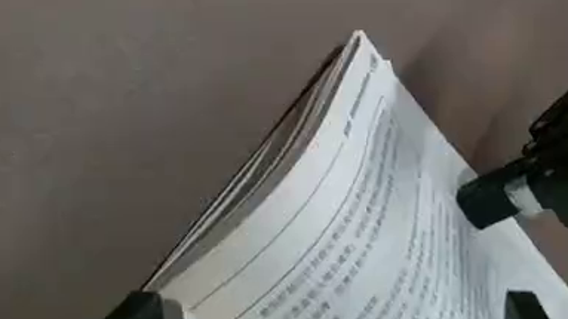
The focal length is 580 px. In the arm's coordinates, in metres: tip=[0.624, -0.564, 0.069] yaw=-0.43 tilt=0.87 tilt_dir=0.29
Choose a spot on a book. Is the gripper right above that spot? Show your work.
Book: pixel (341, 290)
Where the gripper would land: (256, 306)
Gap right in the image ≈ 0.032 m
Gap up in the image ≈ 0.007 m
Image right, in the arm's axes = (cos(yaw), sin(yaw)) = (cos(-0.43), sin(-0.43)) = (0.909, -0.417)
Image up, in the arm's axes = (-sin(yaw), cos(yaw)) = (0.417, 0.909)
Move = gap right · image right + gap up · image up = 0.032 · (0.909, -0.417) + 0.007 · (0.417, 0.909) = (0.032, -0.007) m
Goal = tip + move = (0.624, -0.564) + (0.032, -0.007) = (0.656, -0.571) m
Length of the move = √(0.032² + (-0.007)²) = 0.033 m
Lined up (within 0.02 m)? 0.033 ≥ 0.02, so no
